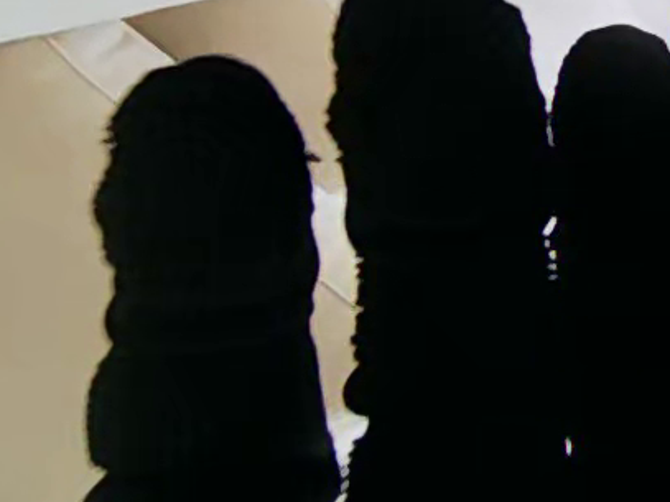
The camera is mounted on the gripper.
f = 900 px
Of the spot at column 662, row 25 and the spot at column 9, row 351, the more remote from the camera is the spot at column 662, row 25.
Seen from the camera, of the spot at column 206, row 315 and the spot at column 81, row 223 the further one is the spot at column 81, row 223.
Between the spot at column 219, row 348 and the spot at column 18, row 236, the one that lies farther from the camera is the spot at column 18, row 236.
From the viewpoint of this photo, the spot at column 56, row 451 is 0.38 m away.
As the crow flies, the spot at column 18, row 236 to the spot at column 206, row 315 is 0.32 m.
